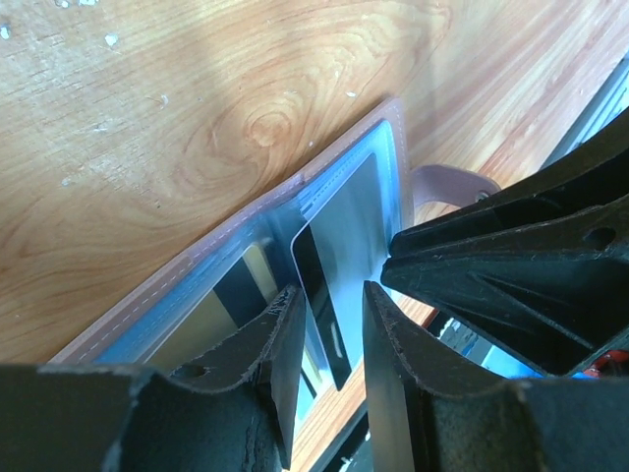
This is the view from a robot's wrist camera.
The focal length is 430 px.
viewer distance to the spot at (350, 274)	17 centimeters.
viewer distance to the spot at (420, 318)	26 centimeters.
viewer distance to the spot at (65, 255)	10 centimeters.
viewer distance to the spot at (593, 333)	14 centimeters.
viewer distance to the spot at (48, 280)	9 centimeters.
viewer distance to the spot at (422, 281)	16 centimeters.
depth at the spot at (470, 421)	4 centimeters.
